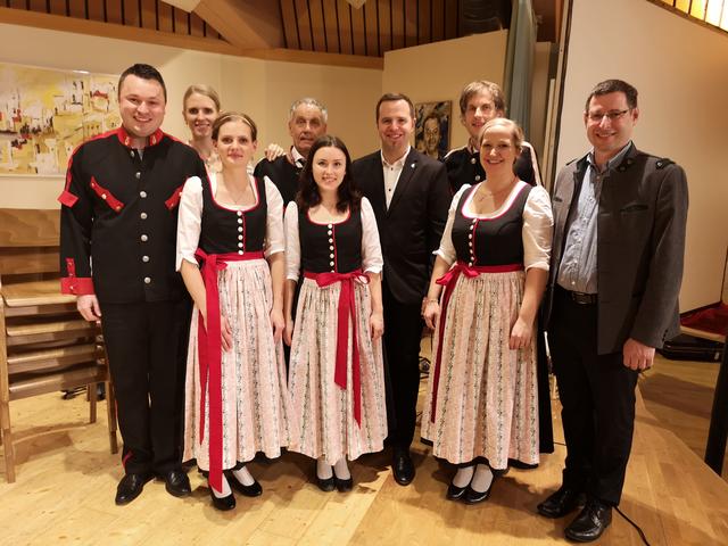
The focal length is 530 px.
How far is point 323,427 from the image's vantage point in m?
2.35

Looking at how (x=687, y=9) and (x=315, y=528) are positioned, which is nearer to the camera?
(x=315, y=528)

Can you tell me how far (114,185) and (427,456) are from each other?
201 cm

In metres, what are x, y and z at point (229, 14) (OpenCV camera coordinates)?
(-1.11, -2.13, 4.41)

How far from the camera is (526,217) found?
208cm

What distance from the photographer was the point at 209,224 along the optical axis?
7.07 feet

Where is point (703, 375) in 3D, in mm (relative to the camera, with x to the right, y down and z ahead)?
(2819, 855, 4438)

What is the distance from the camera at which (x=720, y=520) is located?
2330 mm

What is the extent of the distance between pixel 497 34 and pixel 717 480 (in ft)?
11.6

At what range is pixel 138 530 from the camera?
7.13 feet

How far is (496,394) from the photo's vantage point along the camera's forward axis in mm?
2178

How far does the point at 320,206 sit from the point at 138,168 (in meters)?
0.77

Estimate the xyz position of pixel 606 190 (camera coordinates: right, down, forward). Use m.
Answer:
(0.88, -0.30, 1.94)

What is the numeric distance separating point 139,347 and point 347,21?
3956 millimetres

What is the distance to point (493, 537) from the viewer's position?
7.08 ft

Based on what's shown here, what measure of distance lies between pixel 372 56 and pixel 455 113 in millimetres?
1166

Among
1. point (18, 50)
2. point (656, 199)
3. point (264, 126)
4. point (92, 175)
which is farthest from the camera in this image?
point (264, 126)

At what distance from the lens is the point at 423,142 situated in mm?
5047

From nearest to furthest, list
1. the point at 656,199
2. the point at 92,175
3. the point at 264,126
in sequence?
the point at 656,199
the point at 92,175
the point at 264,126

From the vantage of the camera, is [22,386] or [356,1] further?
[356,1]

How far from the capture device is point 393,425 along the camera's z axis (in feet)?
8.54

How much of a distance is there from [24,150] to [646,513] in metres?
4.62

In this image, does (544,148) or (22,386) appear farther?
(544,148)
